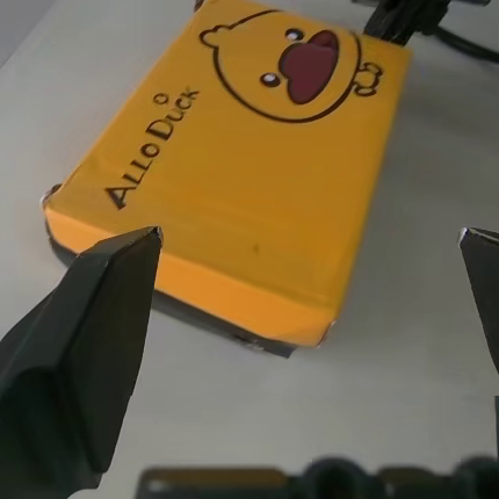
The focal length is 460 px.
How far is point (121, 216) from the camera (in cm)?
18.9
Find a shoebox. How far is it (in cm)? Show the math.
Position in the image: (239, 138)
Endpoints: (111, 122), (370, 204)
Size in the image = sqrt((370 - 111)**2 + (204 - 122)**2) = 272 px
Actual size ~ 12.6 cm
Distance = focal length * actual size / size in the image = 460 * 12.6 / 272 = 21.3 cm
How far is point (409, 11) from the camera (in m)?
0.317
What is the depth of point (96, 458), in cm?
6.9
